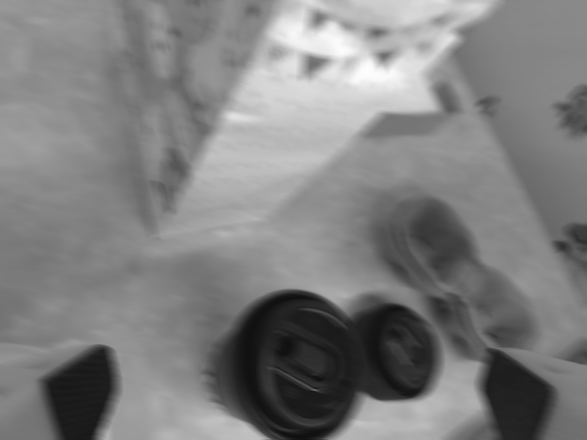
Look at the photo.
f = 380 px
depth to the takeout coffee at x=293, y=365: 0.21 m.
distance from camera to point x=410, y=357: 0.36 m.
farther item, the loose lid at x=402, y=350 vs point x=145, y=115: The loose lid at x=402, y=350.
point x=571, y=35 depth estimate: 0.65 m.
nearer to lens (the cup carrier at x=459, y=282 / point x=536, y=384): Point x=536, y=384.
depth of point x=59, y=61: 0.36 m.
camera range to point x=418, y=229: 0.46 m.
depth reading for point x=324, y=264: 0.41 m.
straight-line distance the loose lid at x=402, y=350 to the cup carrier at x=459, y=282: 0.11 m.
